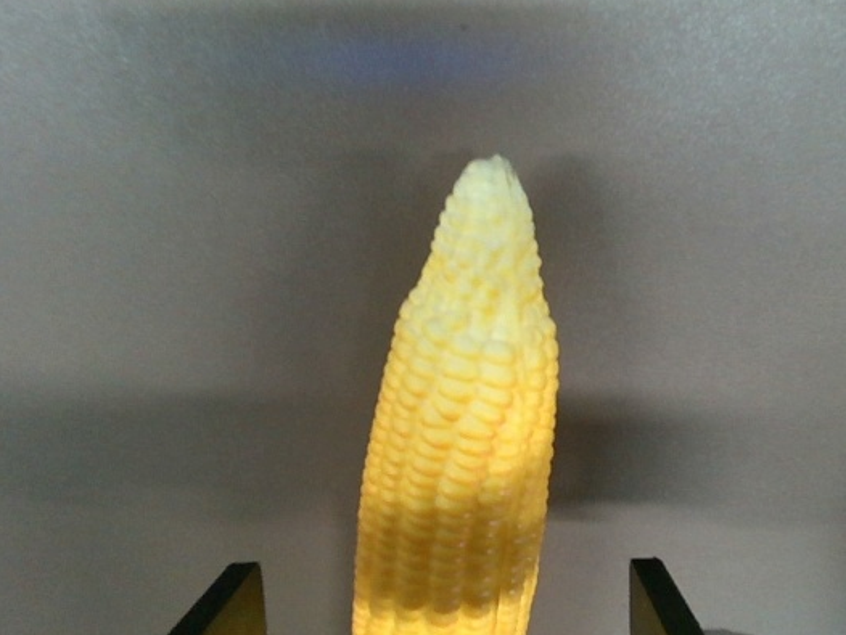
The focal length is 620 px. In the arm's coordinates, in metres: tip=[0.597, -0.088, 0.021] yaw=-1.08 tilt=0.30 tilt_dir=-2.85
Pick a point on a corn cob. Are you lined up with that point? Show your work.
Corn cob: at (451, 516)
Where the gripper would land: (448, 569)
Gap right in the picture ≈ 0.004 m
Gap up in the picture ≈ 0.033 m
Picture right, in the arm's axes = (cos(yaw), sin(yaw)) = (cos(-1.08), sin(-1.08)) = (0.471, -0.882)
Picture up, in the arm's axes = (-sin(yaw), cos(yaw)) = (0.882, 0.471)
Move = gap right * picture right + gap up * picture up = 0.004 * (0.471, -0.882) + 0.033 * (0.882, 0.471) = (0.031, 0.012) m
New position = tip + move = (0.597, -0.088) + (0.031, 0.012) = (0.628, -0.076) m
Length of the move = sqrt(0.031^2 + 0.012^2) = 0.033 m
Lined up (within 0.02 m)? 0.033 >= 0.02, so no
